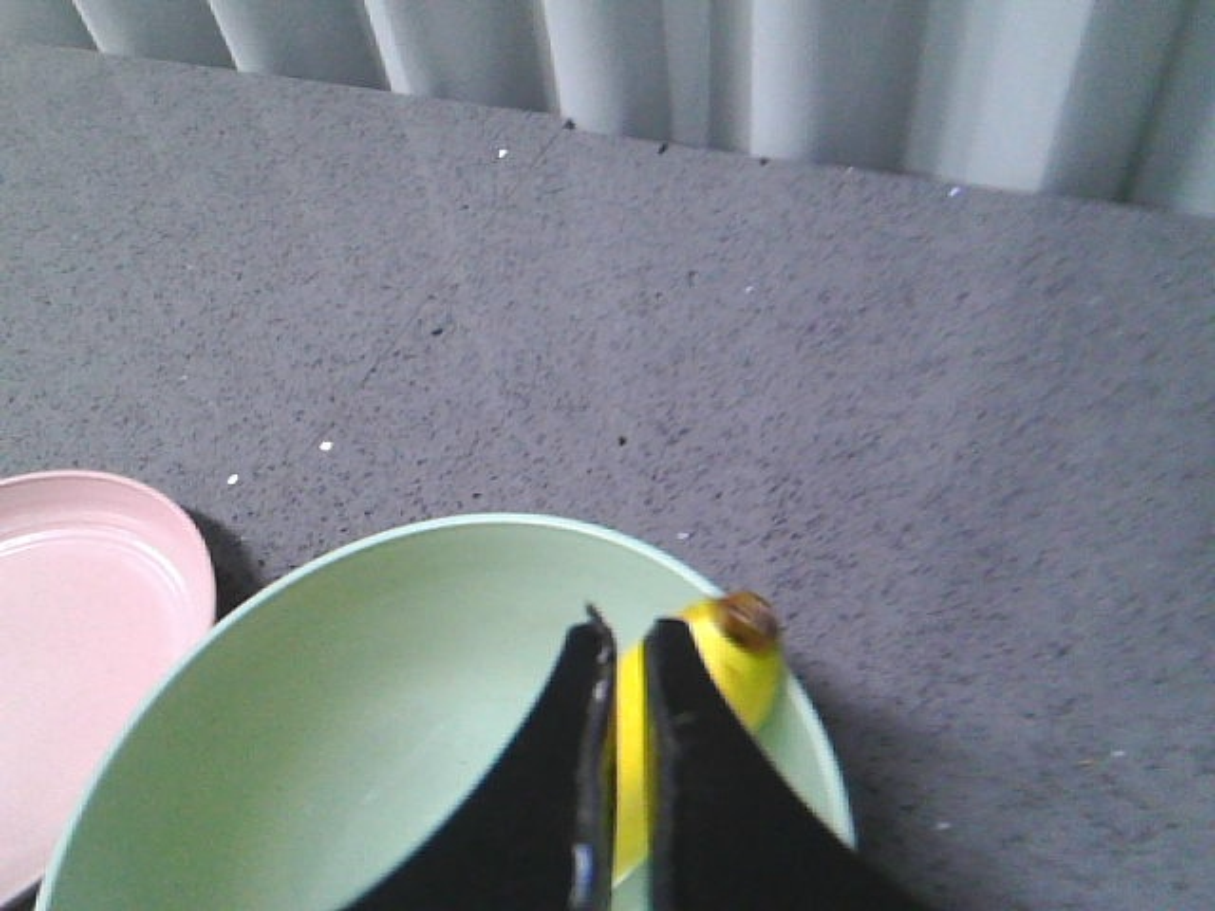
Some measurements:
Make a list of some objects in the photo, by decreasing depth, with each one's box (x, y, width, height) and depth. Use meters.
1. pink plate: [0, 471, 215, 434], 0.393 m
2. light green bowl: [36, 514, 816, 397], 0.299 m
3. yellow toy banana: [613, 592, 173, 291], 0.225 m

